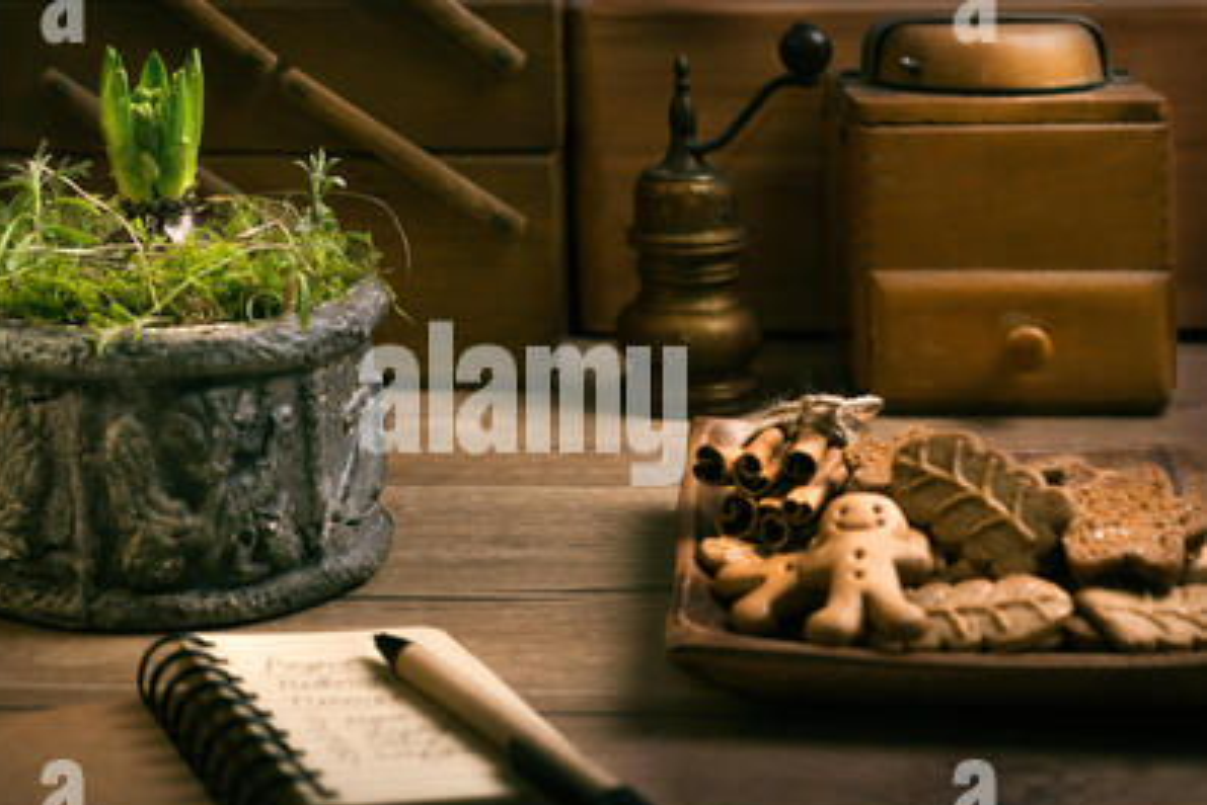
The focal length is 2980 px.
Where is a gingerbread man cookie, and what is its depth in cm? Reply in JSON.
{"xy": [837, 578], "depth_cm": 108.3}
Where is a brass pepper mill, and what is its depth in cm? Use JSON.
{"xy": [703, 244], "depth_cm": 150.2}
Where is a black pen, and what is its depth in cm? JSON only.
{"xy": [518, 736], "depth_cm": 100.6}
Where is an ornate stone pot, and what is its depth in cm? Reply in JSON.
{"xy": [153, 469], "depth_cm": 114.9}
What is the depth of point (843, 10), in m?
1.608
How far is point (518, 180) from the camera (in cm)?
157.8
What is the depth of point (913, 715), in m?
1.094
